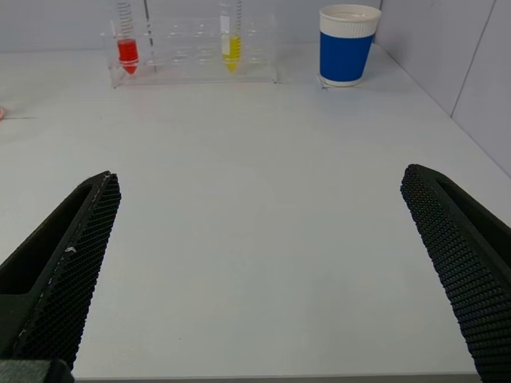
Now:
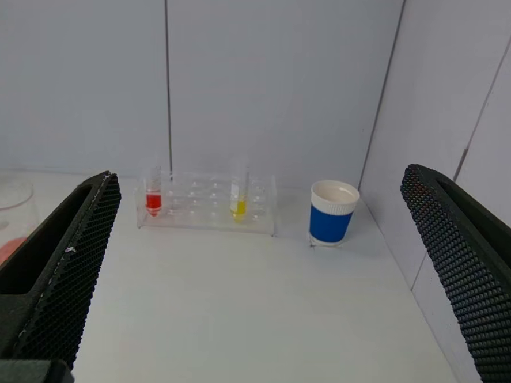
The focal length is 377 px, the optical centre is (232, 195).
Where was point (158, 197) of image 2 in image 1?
[132, 46]
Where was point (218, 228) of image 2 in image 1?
[209, 81]
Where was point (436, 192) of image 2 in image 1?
on the gripper
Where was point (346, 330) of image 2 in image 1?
[376, 156]
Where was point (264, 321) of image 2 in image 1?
[272, 155]
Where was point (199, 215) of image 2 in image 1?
[186, 68]
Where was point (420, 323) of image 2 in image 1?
[467, 145]
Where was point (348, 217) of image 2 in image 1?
[368, 41]
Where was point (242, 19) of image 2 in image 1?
out of view
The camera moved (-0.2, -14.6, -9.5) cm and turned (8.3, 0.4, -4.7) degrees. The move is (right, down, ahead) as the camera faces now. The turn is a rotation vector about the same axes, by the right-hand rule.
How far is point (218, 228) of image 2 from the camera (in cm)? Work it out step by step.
Same point in image 1: (209, 81)
Lens distortion: small
Corrected for the turn = (209, 81) rotated by (-8.3, -0.4, 4.7) degrees = (214, 137)
Parallax in y = 137 - 228 = -91 px
Pixels from centre = 137 - 195 = -58 px
Depth = (focal length · move down - pixels from centre · move ahead) / parallax = (377 · (-14.6) - (-58) · (-9.5)) / (-91) = (-5504.2 - 551) / (-91) = -6055.2 / (-91) = 66.5 cm
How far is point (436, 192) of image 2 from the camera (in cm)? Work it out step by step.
Same point in image 1: it moves with the camera, so can't triangulate
Depth ≈ 10.2 cm
